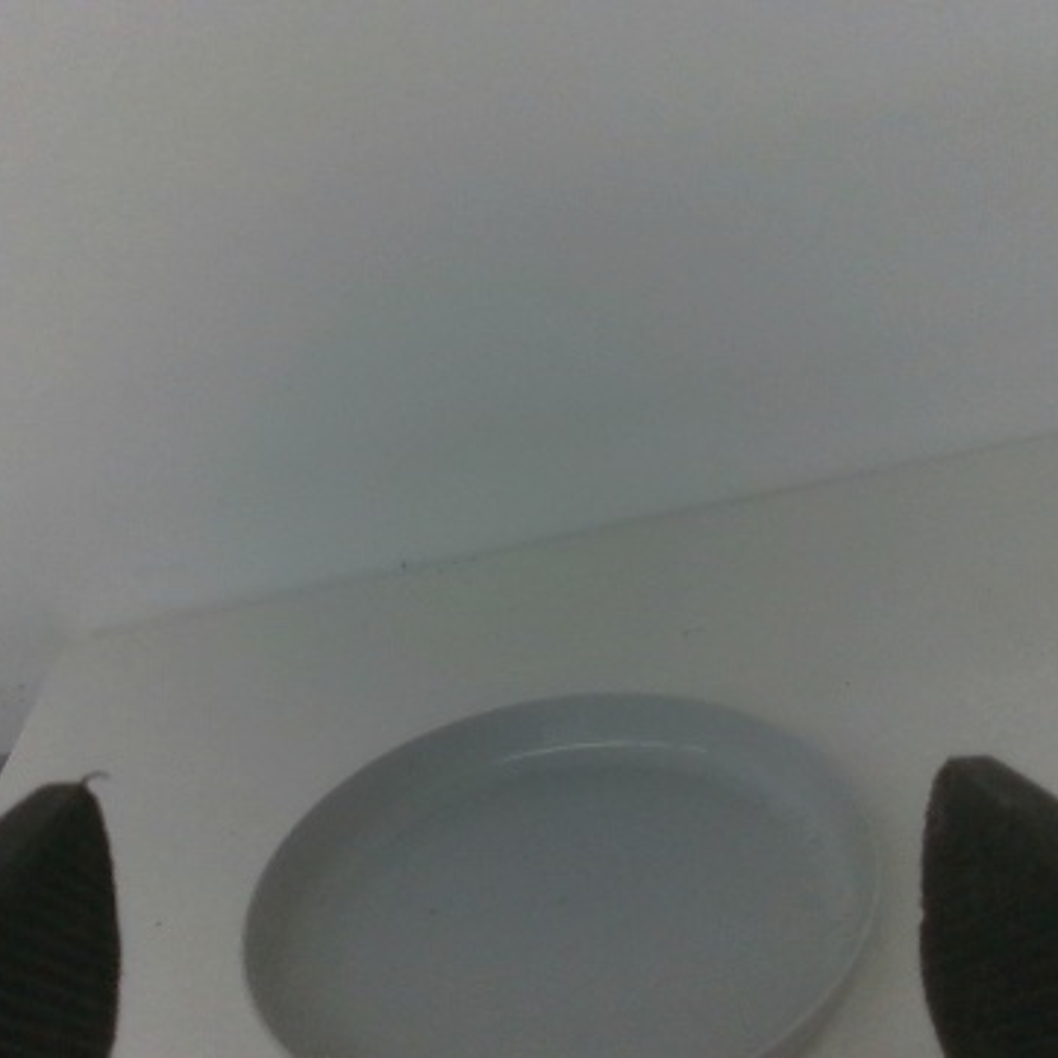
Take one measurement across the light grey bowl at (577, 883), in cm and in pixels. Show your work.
Actual span ≈ 18.9 cm
Edge pixels: (263, 877), (874, 877)
Span in the image = 874 - 263 = 611 px
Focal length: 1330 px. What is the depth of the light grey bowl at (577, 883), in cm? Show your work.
Distance from the camera = focal length · actual span / span in the image = 1330 · 18.9 / 611 = 41.1 cm
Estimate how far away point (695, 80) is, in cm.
57.5
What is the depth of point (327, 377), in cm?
61.6
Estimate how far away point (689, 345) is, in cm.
62.2
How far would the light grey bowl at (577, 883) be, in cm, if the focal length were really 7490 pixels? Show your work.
Distance from the camera = focal length · actual span / span in the image = 7490 · 18.9 / 611 = 231.7 cm
